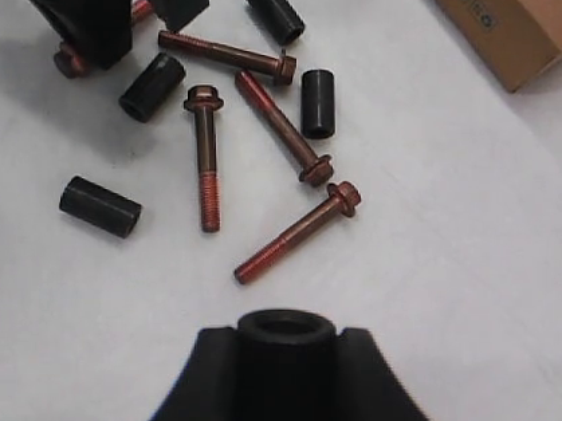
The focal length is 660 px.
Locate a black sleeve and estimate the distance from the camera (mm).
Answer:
(283, 417), 105 mm

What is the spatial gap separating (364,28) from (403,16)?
0.026m

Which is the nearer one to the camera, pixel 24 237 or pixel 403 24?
pixel 24 237

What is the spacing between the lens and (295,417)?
0.346 ft

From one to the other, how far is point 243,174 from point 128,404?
12.2cm

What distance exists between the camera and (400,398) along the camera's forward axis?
9.1cm

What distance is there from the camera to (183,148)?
335mm

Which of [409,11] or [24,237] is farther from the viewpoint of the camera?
[409,11]

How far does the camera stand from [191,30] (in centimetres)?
35.3

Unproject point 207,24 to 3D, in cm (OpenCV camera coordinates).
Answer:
(-4.1, -10.3, 35.6)

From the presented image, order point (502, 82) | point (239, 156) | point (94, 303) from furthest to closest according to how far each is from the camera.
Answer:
point (502, 82), point (239, 156), point (94, 303)

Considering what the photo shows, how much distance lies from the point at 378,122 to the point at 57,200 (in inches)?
6.83

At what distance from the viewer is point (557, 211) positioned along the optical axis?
365mm

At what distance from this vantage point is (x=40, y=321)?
0.986 ft

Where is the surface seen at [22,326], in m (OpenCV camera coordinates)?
(-0.116, 0.052, 0.298)

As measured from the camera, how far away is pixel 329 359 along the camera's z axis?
0.104 metres

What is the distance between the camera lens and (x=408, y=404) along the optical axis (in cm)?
9.0

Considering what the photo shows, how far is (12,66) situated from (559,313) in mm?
310
